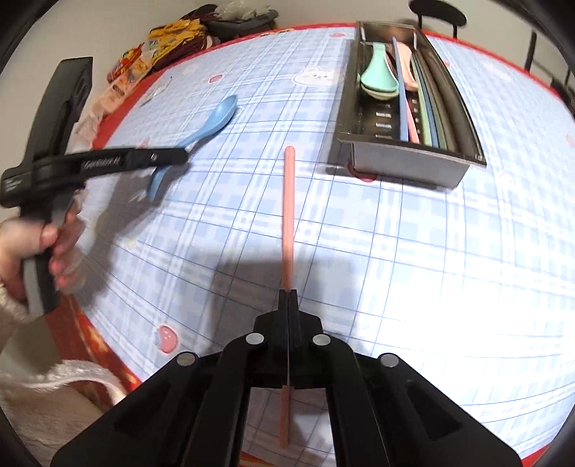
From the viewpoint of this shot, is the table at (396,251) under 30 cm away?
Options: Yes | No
Yes
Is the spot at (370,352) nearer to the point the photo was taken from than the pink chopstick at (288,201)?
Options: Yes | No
Yes
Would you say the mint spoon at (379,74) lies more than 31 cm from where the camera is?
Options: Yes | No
No
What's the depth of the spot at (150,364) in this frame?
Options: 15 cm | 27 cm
15 cm
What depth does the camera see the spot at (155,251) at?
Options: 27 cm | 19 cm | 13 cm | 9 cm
19 cm
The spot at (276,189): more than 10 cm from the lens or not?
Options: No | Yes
Yes
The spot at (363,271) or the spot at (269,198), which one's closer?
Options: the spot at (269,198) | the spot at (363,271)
the spot at (363,271)
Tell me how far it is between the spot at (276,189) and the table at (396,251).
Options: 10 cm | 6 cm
10 cm
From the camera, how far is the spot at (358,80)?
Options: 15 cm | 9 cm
15 cm
